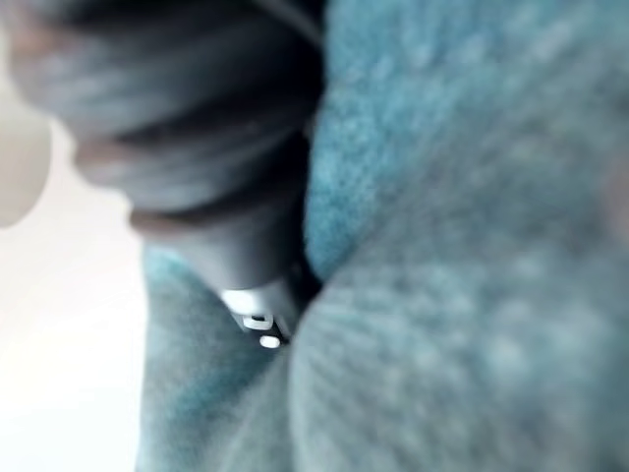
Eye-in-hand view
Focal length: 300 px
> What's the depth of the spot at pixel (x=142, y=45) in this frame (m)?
0.050
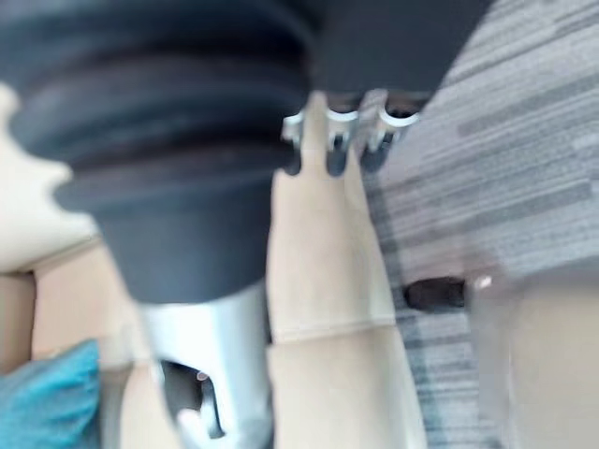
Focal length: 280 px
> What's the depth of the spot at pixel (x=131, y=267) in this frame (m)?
0.064
